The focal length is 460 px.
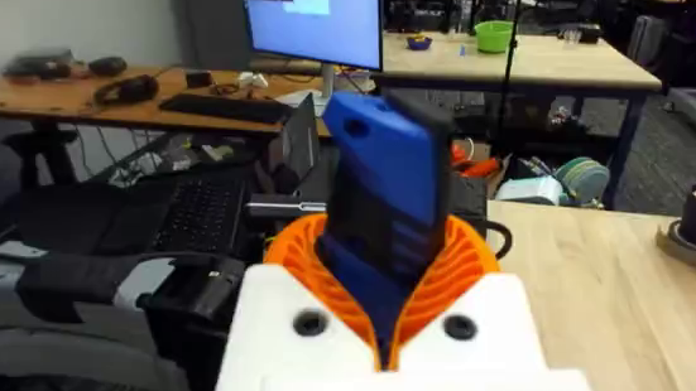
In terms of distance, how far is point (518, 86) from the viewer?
7.388 feet

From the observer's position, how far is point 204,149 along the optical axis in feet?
11.62

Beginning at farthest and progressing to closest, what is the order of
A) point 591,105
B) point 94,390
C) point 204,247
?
point 591,105 > point 94,390 > point 204,247

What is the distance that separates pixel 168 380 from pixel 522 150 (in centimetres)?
239.6

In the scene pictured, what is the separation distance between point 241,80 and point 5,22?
120.0 cm

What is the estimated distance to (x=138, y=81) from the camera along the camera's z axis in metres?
1.85

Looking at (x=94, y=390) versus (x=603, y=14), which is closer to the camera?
(x=94, y=390)

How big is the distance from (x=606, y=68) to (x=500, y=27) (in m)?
0.66

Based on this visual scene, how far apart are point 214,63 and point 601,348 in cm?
359.6

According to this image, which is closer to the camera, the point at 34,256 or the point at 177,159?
the point at 34,256

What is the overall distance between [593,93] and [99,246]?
2200 mm

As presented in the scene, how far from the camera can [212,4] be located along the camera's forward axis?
343.5cm

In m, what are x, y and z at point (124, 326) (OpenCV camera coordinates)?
(-0.180, 0.106, 0.381)

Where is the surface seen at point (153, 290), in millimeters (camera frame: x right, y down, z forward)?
(-155, 76, 376)

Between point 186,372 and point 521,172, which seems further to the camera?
point 521,172

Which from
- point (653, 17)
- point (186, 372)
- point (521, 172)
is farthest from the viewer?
point (653, 17)

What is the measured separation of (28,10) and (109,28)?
1.879 ft

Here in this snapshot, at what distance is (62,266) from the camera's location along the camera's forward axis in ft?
1.32

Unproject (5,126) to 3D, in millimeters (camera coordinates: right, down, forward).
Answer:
(-1451, -293, 2027)

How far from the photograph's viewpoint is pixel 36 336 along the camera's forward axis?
1.363 ft

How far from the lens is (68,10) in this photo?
8.548 ft

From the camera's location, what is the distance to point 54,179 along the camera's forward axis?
2107 mm

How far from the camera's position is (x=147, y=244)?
2.622 ft
